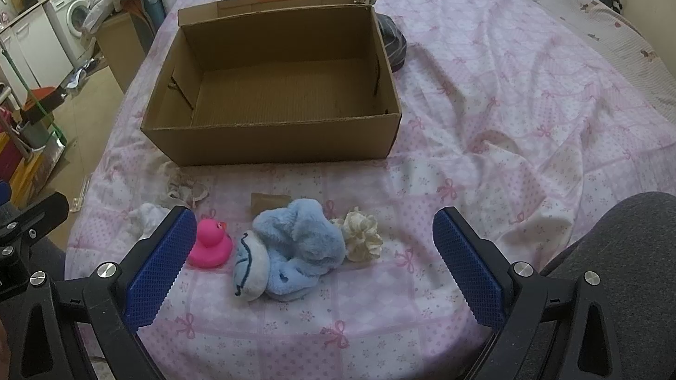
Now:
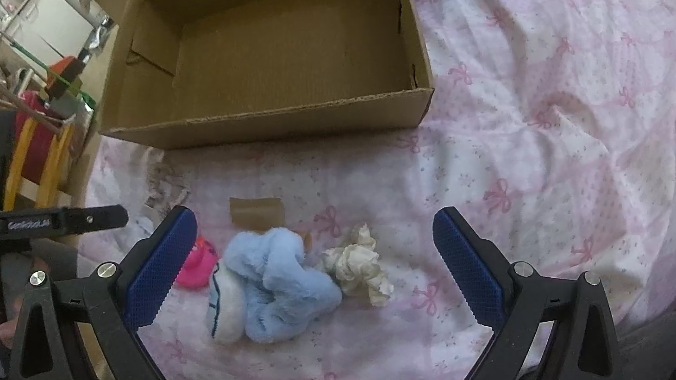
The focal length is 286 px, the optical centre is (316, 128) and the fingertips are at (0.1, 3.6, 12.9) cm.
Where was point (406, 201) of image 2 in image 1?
[383, 193]
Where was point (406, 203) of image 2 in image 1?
[383, 195]
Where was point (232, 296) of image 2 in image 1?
[260, 254]
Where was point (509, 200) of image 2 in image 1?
[454, 191]
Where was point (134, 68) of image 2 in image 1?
[171, 91]
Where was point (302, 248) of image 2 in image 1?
[321, 208]
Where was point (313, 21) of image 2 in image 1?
[312, 83]
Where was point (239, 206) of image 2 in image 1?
[261, 197]
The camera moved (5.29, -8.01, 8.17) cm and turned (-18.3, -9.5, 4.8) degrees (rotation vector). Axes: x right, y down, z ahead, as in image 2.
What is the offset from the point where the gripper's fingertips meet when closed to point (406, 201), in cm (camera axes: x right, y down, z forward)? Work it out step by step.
Same point in image 1: (383, 193)
Lens distortion: small
With the camera's turn undone = (383, 193) rotated by (18.3, 9.5, -4.8) degrees = (436, 93)
Shift in y = 93 - 201 = -108 px
Pixels from centre = 93 - 128 = -35 px
Depth = (focal length · move down - pixels from centre · move ahead) / shift = (286 · (-8.01) - (-35) · 8.17) / (-108) = (-2290.86 - (-285.95)) / (-108) = -2004.91 / (-108) = 18.6 cm
Right of the camera ≈ 6.2 cm
Down from the camera ≈ 5.0 cm
Offset = (right, down, depth) - fingertips = (6.2, 5.0, 18.6) - (0.1, 3.6, 12.9) = (6.1, 1.4, 5.7) cm
Would the fingertips close on that exact spot? no
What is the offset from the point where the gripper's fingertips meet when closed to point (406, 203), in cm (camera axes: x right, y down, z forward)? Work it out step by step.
Same point in image 1: (383, 195)
Lens distortion: small
With the camera's turn undone = (383, 195) rotated by (18.3, 9.5, -4.8) degrees = (436, 95)
Shift in y = 95 - 203 = -108 px
Pixels from centre = 95 - 128 = -33 px
Depth = (focal length · move down - pixels from centre · move ahead) / shift = (286 · (-8.01) - (-33) · 8.17) / (-108) = (-2290.86 - (-269.61)) / (-108) = -2021.25 / (-108) = 18.7 cm
Right of the camera ≈ 6.2 cm
Down from the camera ≈ 5.2 cm
Offset = (right, down, depth) - fingertips = (6.2, 5.2, 18.7) - (0.1, 3.6, 12.9) = (6.1, 1.6, 5.8) cm
Would the fingertips close on that exact spot? no
